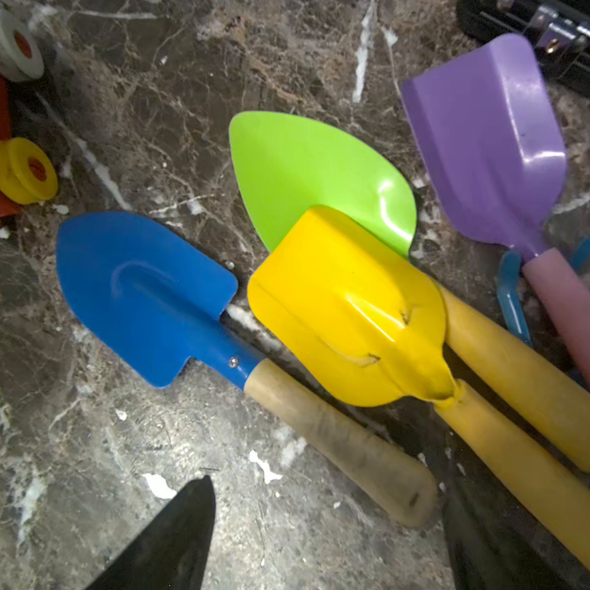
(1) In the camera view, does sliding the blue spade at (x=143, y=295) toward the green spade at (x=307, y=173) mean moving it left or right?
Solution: right
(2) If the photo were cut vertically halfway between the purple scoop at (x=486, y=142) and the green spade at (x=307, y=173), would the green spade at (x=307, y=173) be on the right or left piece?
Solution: left
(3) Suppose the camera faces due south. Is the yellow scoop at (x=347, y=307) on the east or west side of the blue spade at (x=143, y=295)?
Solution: west
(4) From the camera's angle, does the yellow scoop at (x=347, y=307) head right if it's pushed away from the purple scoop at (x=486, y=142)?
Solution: no
